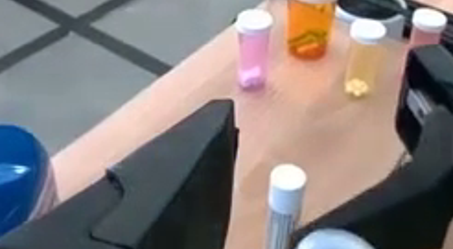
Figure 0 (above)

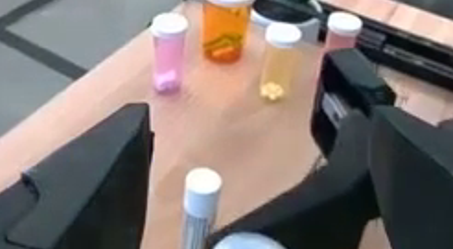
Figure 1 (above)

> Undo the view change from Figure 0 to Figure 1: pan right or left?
left
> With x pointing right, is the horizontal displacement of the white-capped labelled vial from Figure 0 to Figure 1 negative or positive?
negative
